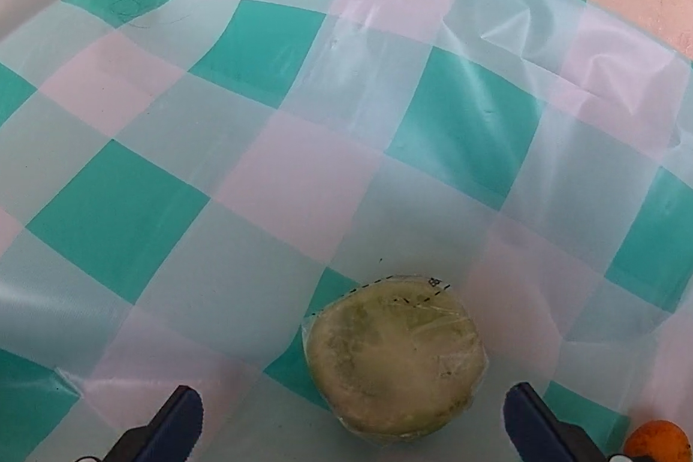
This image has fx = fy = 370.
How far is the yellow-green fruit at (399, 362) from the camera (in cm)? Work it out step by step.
Physical size ~ 5.7 cm
Edge pixels: (358, 289), (436, 429)
Size in the image = sqrt((436 - 358)**2 + (429 - 289)**2) = 160 px
Distance from the camera = focal length * physical size / size in the image = 370 * 5.7 / 160 = 13.2 cm
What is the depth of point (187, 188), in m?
0.14
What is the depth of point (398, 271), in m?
0.16
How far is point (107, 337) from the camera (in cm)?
11.1
